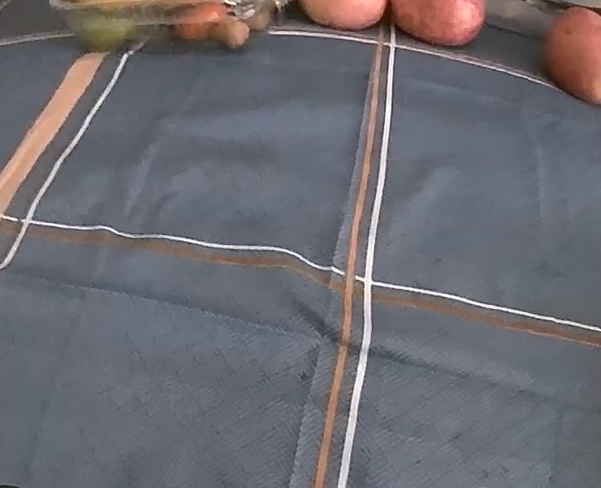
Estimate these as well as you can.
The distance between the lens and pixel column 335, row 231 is 257 mm.
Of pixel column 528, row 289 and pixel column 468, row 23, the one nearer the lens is pixel column 528, row 289.
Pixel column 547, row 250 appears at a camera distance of 258 mm.
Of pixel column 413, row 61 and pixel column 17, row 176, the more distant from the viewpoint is pixel column 413, row 61.
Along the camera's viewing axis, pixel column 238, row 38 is 349 mm out.
